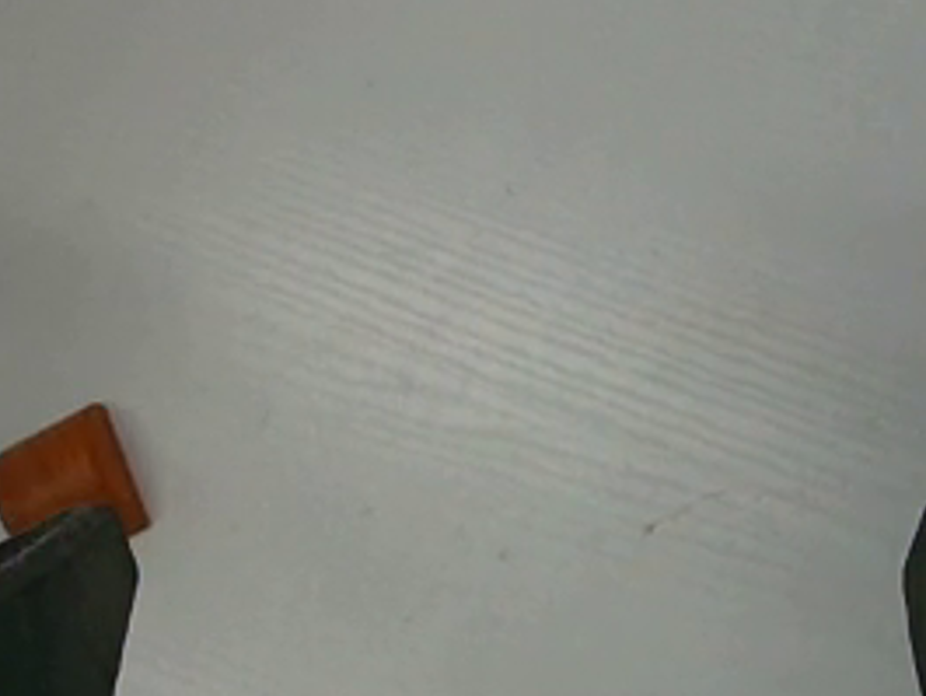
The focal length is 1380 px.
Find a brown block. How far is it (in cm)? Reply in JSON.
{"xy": [75, 466], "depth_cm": 34.4}
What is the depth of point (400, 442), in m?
0.342
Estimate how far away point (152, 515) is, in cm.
35.2
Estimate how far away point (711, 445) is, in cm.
32.6
